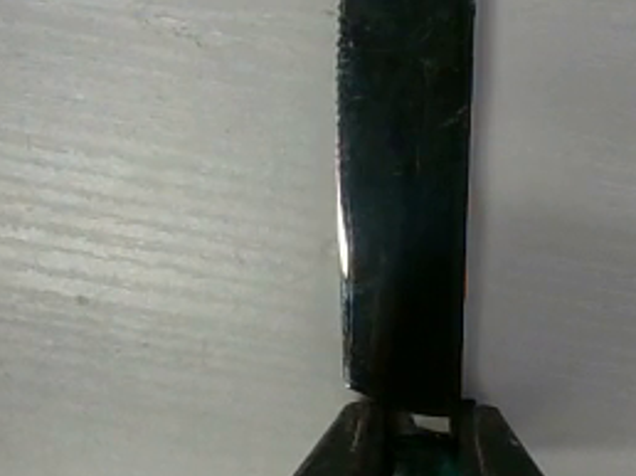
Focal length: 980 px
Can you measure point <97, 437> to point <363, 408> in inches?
1.8
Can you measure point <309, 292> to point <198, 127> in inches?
1.1
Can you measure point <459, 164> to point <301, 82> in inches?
0.9
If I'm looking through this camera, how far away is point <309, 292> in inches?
5.5
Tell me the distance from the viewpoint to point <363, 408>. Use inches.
5.3
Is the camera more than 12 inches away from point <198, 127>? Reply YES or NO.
NO
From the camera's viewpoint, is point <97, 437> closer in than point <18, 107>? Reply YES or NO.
NO
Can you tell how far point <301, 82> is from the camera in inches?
5.0
